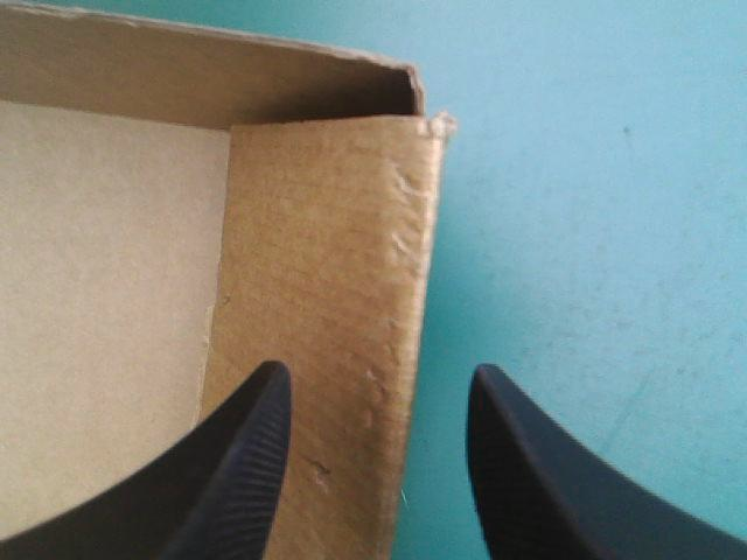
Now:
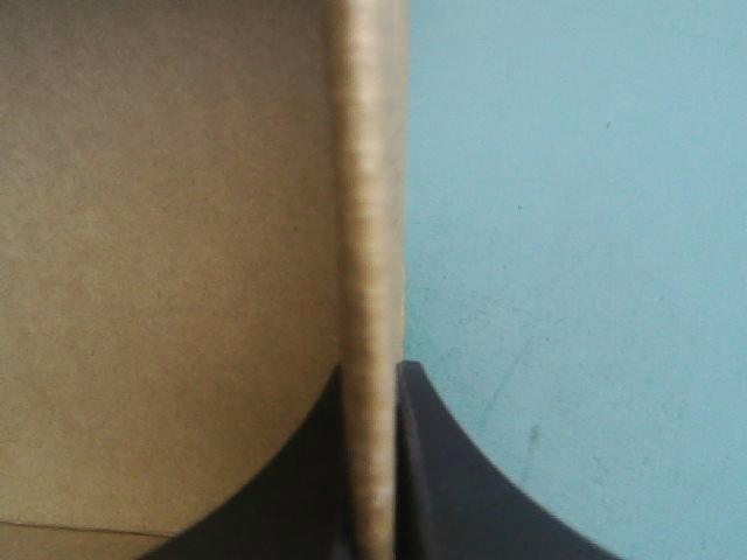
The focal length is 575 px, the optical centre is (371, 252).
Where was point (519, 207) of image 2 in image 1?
[625, 132]
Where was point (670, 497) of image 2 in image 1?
out of view
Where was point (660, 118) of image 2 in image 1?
out of view
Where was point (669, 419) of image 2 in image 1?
out of view
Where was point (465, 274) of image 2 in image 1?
[527, 269]
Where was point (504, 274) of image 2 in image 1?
[600, 263]
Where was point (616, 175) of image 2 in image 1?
out of view
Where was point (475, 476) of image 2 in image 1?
on the gripper
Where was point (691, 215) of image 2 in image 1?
out of view
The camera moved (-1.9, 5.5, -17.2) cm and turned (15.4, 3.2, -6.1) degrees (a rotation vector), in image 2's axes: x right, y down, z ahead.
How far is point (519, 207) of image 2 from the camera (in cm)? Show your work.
In image 1: (625, 132)
Lens distortion: small
Corrected for the turn = (625, 132) rotated by (-15.4, -3.2, 6.1) degrees = (587, 314)
Shift in y = 314 - 207 = 107 px
Pixels from centre = 314 - 252 = 62 px
Depth = (focal length * move down - pixels from centre * move ahead) / shift = (575 * 5.5 - 62 * (-17.2)) / 107 = (3162.5 - (-1066.4)) / 107 = 4228.9 / 107 = 39.5 cm
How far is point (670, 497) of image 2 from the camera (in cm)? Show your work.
In image 1: out of view, so can't triangulate
Estimated depth: about 34.7 cm
